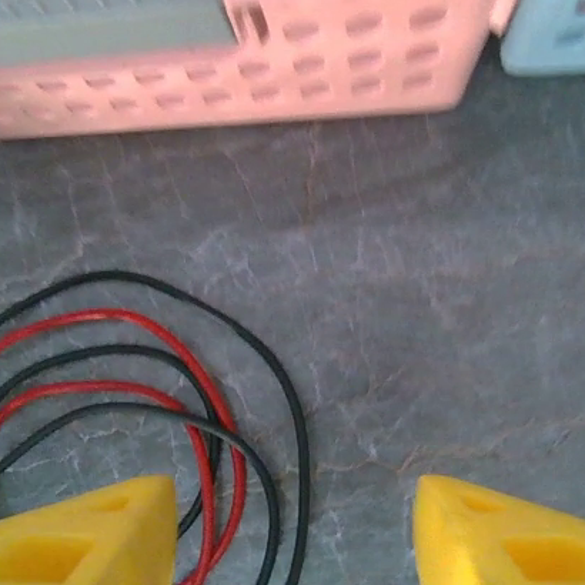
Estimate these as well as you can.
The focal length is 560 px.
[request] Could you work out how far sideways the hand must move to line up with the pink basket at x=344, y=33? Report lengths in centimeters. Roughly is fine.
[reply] 1 centimeter right
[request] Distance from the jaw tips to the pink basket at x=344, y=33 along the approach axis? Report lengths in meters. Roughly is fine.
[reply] 0.08 meters
